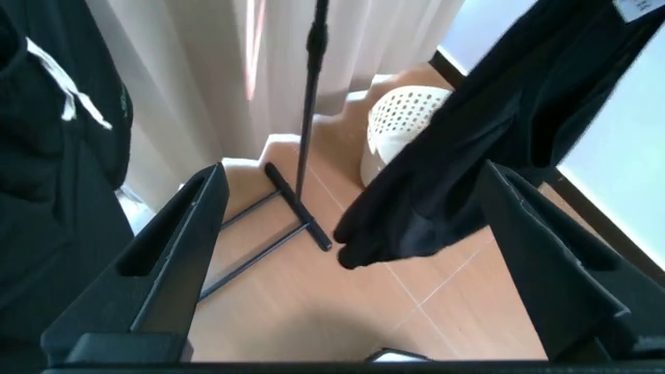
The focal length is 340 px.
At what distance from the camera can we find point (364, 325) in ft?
3.724

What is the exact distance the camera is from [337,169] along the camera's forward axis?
4.500 ft

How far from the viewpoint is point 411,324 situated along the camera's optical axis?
1.154m

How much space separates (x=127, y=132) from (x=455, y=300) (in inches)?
44.60

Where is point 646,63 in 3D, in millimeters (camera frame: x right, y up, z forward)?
(926, 356, 979)

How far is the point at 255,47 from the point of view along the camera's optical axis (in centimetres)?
87.7

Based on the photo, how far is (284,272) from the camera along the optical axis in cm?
118.1

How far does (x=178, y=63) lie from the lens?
0.801 m

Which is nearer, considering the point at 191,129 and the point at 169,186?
the point at 191,129

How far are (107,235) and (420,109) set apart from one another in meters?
1.101

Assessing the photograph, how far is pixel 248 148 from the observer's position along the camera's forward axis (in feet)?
4.085

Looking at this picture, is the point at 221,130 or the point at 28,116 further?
the point at 221,130

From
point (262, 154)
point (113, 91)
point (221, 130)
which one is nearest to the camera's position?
point (113, 91)

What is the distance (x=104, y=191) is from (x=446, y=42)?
4.760 feet

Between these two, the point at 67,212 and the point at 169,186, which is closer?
the point at 67,212

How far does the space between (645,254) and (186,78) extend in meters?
1.698

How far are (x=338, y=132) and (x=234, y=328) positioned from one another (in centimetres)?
85.5

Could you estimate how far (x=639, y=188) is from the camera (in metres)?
1.170

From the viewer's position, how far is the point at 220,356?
104.5 centimetres

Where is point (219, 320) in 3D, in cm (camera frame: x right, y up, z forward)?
(-35.3, -43.5, 109.2)

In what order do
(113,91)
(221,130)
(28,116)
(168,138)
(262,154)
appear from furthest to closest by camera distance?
(262,154) → (221,130) → (168,138) → (113,91) → (28,116)

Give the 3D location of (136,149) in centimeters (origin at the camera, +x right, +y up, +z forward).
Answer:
(-51.0, 9.9, 89.6)

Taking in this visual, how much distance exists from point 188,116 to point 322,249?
629mm
